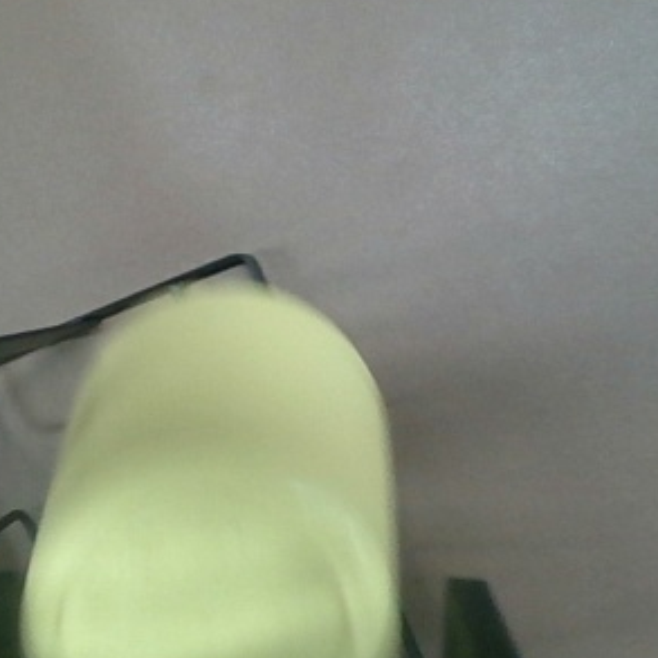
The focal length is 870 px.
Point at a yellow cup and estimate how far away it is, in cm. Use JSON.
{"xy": [212, 616], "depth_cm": 12.7}
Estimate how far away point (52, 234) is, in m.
0.289
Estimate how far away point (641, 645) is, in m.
0.270
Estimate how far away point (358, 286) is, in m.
0.277
